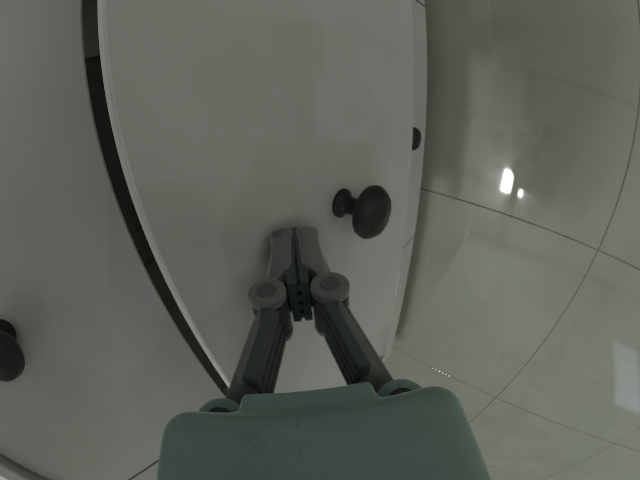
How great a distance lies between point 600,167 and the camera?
0.912 feet

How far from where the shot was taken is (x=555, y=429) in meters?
0.503

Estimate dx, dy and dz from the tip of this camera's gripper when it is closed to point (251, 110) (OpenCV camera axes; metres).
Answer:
(-0.018, -0.066, -0.032)

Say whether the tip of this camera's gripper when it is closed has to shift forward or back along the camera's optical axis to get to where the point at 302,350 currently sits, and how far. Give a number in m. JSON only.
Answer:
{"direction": "forward", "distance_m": 0.068}

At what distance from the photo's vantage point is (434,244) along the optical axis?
0.613 metres

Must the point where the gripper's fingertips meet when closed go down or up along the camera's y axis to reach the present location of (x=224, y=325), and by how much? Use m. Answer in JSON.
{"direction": "down", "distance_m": 0.035}

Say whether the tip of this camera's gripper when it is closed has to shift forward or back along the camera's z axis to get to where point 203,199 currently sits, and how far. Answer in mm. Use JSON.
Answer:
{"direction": "back", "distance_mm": 34}

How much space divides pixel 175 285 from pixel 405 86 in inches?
8.71

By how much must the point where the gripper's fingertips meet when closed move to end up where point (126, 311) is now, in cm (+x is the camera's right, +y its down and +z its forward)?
(-12.2, 3.9, 1.3)

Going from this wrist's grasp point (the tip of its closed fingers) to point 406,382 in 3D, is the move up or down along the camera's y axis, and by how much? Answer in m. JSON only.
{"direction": "down", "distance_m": 0.029}

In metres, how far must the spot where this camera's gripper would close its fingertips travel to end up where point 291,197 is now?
0.033

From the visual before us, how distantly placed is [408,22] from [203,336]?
0.899 ft

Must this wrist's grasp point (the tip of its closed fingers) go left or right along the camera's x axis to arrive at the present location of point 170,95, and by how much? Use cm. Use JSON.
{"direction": "left", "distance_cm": 4.1}

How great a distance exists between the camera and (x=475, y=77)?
37.8 centimetres

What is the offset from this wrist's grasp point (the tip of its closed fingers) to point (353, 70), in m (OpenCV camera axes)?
(0.032, -0.114, 0.006)

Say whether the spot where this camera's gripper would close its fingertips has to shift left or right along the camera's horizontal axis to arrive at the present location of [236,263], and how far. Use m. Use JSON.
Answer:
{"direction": "left", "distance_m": 0.029}

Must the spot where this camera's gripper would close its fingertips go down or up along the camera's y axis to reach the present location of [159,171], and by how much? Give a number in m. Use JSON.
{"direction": "up", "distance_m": 0.035}

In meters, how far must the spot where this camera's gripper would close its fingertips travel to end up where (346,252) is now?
0.076

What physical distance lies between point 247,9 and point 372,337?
35.3cm

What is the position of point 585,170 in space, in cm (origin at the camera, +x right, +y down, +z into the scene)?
(47.6, -12.5, 30.3)
